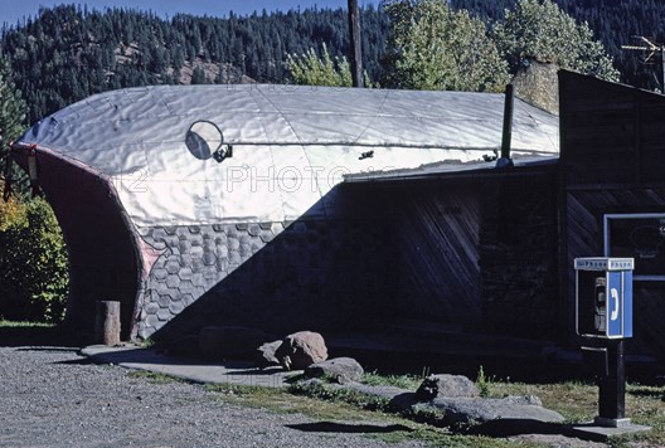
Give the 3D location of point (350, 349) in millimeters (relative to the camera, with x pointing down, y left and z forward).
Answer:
(1929, -281, 17433)

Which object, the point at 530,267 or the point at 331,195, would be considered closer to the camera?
the point at 530,267

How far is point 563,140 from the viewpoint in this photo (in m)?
15.5

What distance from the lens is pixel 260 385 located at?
1329cm

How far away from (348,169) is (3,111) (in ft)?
133

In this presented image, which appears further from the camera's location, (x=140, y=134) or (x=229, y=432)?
(x=140, y=134)

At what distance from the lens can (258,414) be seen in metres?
11.2

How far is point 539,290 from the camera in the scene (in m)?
16.6

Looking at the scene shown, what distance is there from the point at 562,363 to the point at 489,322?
2553 mm

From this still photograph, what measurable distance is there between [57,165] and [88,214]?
106 centimetres

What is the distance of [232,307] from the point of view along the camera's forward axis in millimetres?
19398

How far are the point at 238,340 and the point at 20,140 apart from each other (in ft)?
20.0

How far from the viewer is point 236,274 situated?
767 inches

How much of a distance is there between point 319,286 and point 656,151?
7.36 m

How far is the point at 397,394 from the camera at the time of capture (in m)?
11.9

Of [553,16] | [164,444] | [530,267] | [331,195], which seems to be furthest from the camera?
[553,16]

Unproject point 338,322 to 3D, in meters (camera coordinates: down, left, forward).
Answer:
(1.77, -0.10, 20.26)

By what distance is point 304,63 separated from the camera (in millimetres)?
41077

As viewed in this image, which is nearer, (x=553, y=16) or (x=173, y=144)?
(x=173, y=144)

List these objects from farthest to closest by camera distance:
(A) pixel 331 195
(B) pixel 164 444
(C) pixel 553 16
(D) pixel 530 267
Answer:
1. (C) pixel 553 16
2. (A) pixel 331 195
3. (D) pixel 530 267
4. (B) pixel 164 444

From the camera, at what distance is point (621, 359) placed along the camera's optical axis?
33.1 feet

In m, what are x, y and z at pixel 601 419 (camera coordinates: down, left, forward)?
(1.73, -2.38, 9.99)

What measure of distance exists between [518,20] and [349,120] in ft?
181
